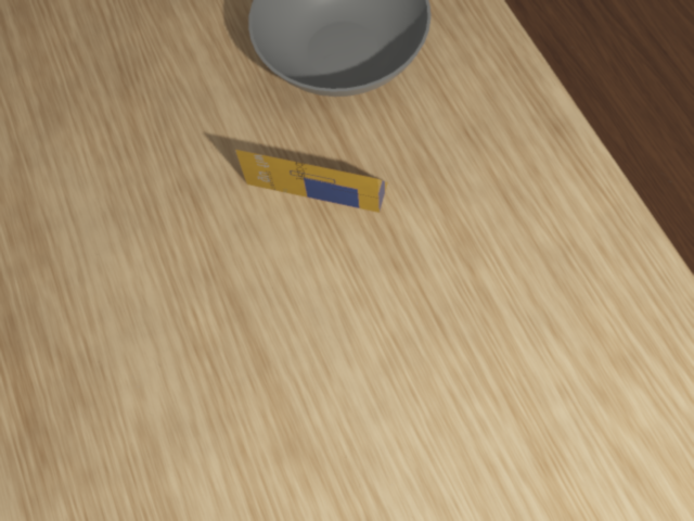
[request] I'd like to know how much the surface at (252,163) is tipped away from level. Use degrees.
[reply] 90
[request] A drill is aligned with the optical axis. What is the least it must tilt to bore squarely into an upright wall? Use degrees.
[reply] 65
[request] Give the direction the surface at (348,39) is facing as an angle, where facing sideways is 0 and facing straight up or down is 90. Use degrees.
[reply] 90
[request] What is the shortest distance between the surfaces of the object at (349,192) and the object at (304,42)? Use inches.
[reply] 2.6
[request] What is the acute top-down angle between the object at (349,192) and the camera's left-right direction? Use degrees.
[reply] 15
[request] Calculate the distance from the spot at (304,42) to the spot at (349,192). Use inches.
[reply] 7.5
